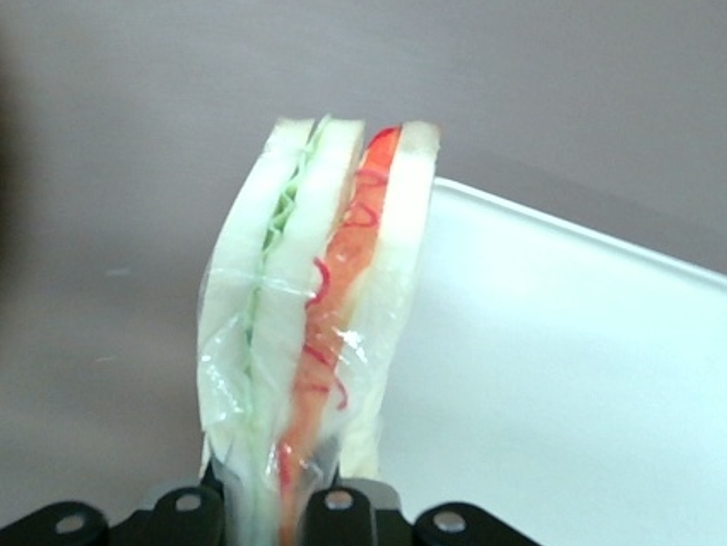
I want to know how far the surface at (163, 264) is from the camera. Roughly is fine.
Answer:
Roughly 31 cm
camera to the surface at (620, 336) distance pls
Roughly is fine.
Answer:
Roughly 33 cm
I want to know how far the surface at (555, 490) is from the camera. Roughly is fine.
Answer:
Roughly 34 cm
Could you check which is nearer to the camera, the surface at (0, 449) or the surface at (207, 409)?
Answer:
The surface at (207, 409)
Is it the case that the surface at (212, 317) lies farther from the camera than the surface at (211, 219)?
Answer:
No
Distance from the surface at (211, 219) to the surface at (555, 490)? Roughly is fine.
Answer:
Roughly 21 cm
